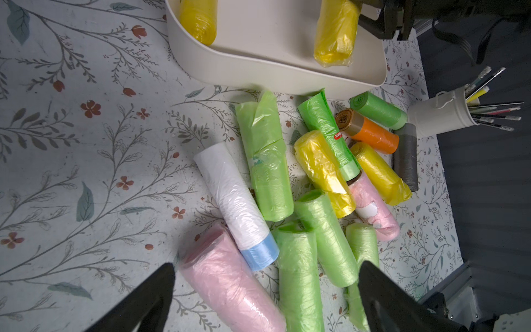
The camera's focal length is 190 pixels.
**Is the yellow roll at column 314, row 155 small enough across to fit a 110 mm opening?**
yes

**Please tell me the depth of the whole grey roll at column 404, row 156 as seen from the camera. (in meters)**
0.415 m

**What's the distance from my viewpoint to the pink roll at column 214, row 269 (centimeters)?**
18.8 cm

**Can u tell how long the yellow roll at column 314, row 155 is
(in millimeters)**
134 mm

